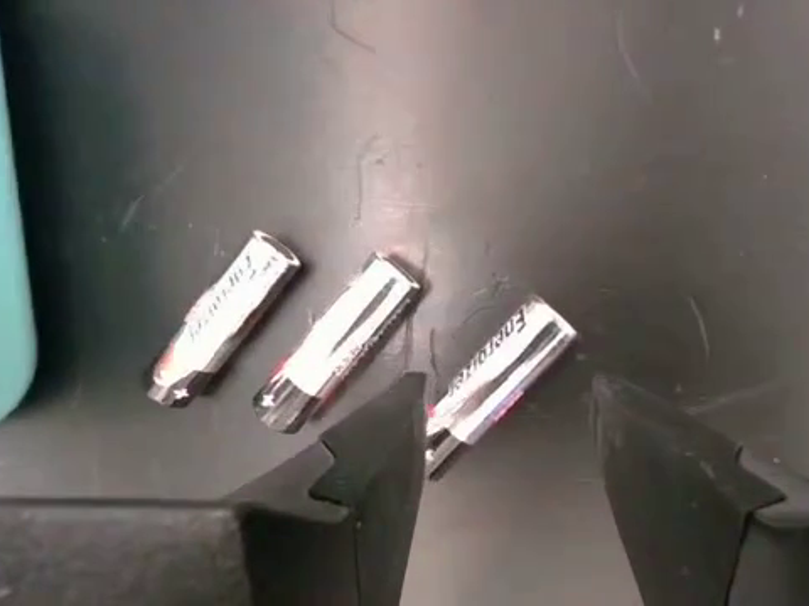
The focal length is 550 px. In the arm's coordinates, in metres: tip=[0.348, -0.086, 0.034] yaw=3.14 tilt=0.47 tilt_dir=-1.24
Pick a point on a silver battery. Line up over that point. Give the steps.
Silver battery: at (521, 350)
Going straight down, the gripper lands at: (518, 396)
Gap right in the picture ≈ 0.001 m
Gap up in the picture ≈ 0.011 m
Picture right, in the arm's axes = (cos(yaw), sin(yaw)) = (cos(3.14), sin(3.14)) = (-1.000, 0.002)
Picture up, in the arm's axes = (-sin(yaw), cos(yaw)) = (-0.002, -1.000)
Move = gap right * picture right + gap up * picture up = 0.001 * (-1.000, 0.002) + 0.011 * (-0.002, -1.000) = (-0.001, -0.011) m
New position = tip + move = (0.348, -0.086) + (-0.001, -0.011) = (0.347, -0.097) m
Distance to move = sqrt((-0.001)^2 + (-0.011)^2) = 0.011 m
Lined up already (within 0.02 m)? 0.011 < 0.02, so yes
